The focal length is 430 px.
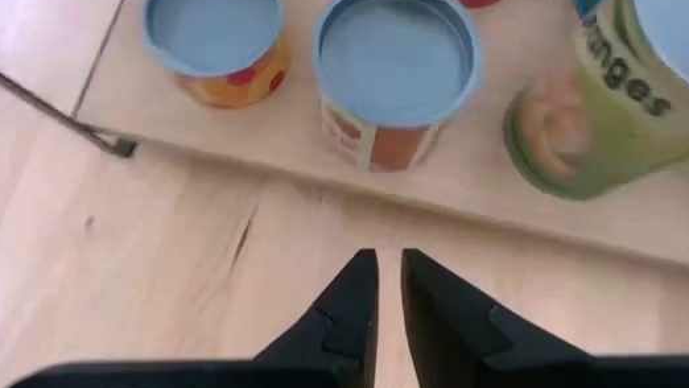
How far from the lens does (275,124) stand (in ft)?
0.70

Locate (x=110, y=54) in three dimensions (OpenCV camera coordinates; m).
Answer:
(-0.120, -0.072, 0.221)

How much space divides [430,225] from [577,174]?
8.7cm

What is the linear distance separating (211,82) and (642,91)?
0.16 meters

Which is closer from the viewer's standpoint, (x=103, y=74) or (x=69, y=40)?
(x=103, y=74)

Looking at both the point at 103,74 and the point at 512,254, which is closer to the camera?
the point at 103,74

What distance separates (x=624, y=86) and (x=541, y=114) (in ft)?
0.15

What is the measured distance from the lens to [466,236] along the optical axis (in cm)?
24.3

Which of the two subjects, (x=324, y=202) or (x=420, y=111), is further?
(x=324, y=202)

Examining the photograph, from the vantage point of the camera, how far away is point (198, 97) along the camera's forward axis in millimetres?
206

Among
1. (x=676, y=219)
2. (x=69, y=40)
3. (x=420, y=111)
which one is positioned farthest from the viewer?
(x=69, y=40)

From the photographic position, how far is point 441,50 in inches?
6.51

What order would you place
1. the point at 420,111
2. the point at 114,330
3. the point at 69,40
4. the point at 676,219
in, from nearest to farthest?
the point at 420,111, the point at 676,219, the point at 114,330, the point at 69,40

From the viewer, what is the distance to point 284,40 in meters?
0.20

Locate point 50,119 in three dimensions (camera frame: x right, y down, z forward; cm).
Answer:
(-17.8, -4.5, 26.1)

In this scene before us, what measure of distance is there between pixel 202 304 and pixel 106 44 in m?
0.15

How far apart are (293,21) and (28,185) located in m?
0.18

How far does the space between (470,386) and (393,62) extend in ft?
0.42

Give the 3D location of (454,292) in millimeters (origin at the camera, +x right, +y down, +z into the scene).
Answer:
(20, 18, 77)

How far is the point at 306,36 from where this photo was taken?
22.4 cm

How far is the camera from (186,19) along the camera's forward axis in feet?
0.65

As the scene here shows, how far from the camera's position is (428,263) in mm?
92

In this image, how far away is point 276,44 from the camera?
0.19 m
